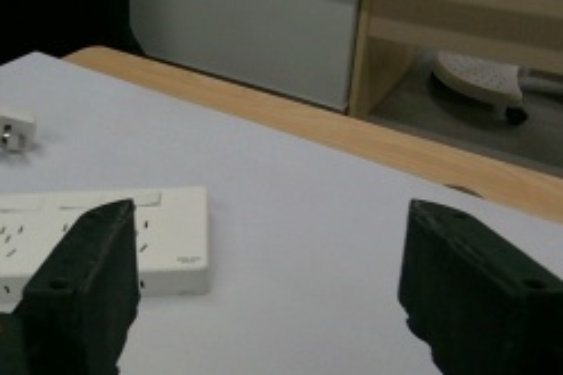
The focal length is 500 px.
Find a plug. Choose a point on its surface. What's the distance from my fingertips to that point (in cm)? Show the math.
Where the fingertips would meet: at (265, 230), depth ≈ 11.2 cm
Plug: at (14, 126), depth ≈ 44.8 cm
Forward = object depth - fingertip depth = 44.8 - 11.2 = 33.6 cm
Right of the fingertips ≈ -20.1 cm
Down from the fingertips ≈ -7.5 cm
Distance = sqrt(forward^2 + right^2 + down^2) = sqrt(33.6^2 + (-20.1)^2 + (-7.5)^2) = 39.9 cm
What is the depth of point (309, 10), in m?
1.49
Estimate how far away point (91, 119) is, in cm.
51.3
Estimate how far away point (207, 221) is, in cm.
34.7
